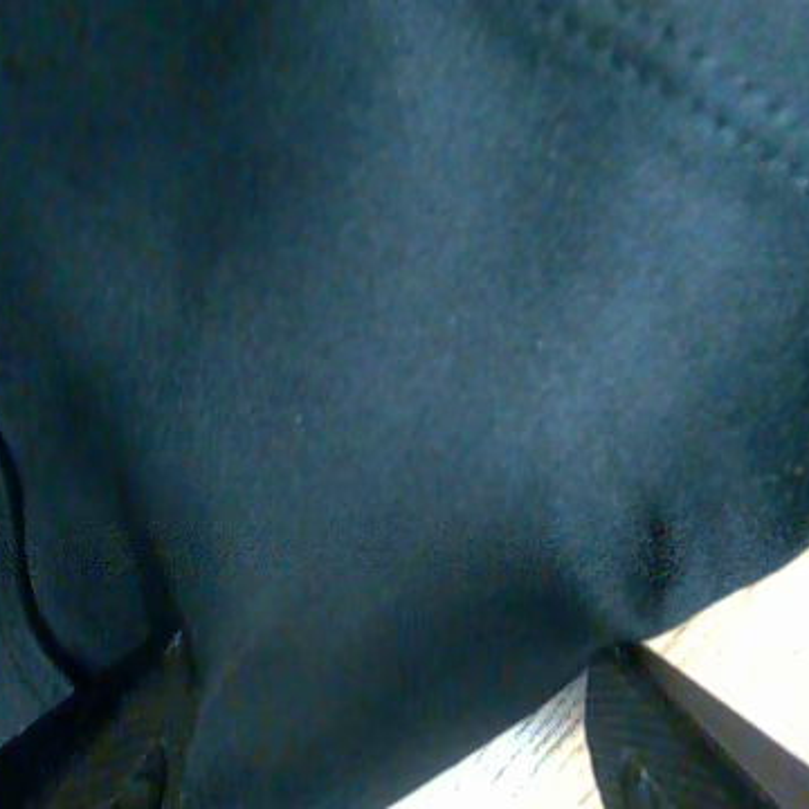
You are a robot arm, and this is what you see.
The straight-line distance between the gripper tips and the black fabric at <385, 329> is 46 mm.
